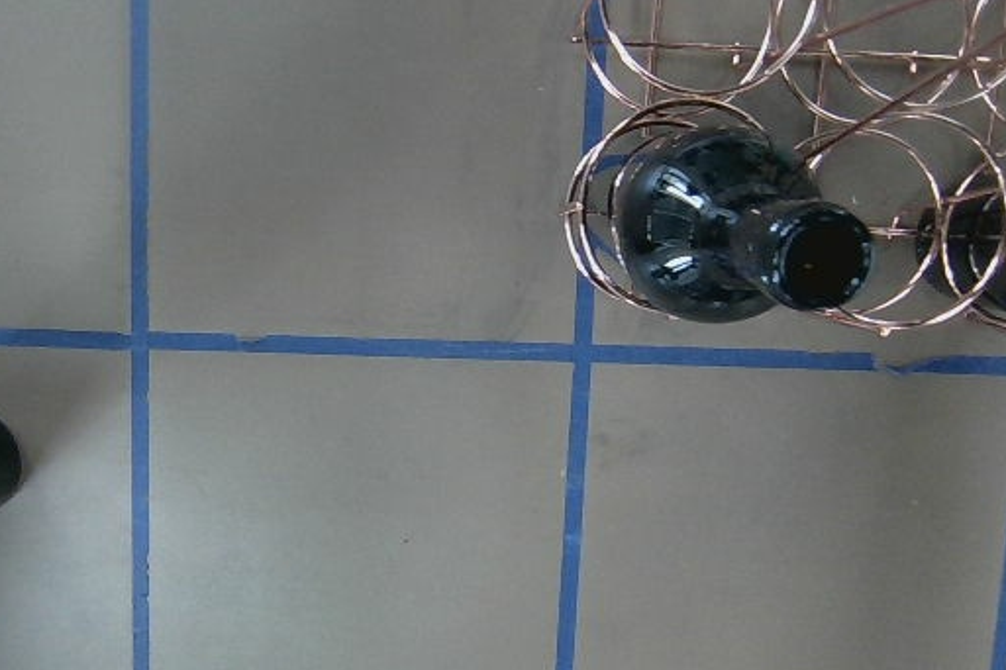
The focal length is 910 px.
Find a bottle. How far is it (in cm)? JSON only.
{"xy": [726, 234], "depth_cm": 28.2}
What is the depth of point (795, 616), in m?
0.50
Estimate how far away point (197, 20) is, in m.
0.48
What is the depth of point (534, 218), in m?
0.48
